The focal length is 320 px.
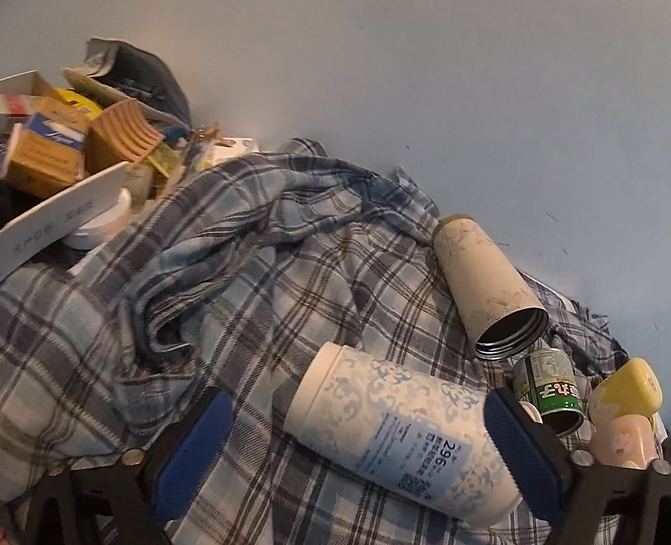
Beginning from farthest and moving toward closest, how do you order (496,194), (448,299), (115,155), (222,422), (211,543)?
1. (496,194)
2. (448,299)
3. (115,155)
4. (211,543)
5. (222,422)

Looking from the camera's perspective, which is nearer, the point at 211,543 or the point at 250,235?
the point at 211,543

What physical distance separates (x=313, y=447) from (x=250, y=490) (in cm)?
4.4

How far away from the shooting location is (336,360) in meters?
0.16

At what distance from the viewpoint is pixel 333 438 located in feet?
0.48

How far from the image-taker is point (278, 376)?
8.26 inches

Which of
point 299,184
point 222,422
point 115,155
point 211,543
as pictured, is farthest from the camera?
point 299,184

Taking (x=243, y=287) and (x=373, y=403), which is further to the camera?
(x=243, y=287)

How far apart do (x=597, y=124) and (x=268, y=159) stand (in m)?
0.45

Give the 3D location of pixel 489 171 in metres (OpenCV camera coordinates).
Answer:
(0.217, -0.149, 0.406)

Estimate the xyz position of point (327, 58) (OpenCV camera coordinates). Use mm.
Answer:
(-14, -275, 347)

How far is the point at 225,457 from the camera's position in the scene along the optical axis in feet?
0.49

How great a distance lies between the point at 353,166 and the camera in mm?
381

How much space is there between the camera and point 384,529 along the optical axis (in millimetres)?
152

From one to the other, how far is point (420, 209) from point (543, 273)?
27.7 cm

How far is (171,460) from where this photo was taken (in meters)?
0.06

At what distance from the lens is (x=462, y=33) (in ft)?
0.96

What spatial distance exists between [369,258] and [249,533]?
10.55 inches

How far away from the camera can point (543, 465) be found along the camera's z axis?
0.06 m

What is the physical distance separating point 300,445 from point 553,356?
0.784 feet

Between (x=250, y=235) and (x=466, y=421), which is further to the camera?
(x=250, y=235)

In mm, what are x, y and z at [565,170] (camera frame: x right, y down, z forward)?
(338, -161, 372)

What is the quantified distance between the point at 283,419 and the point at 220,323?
0.243 ft
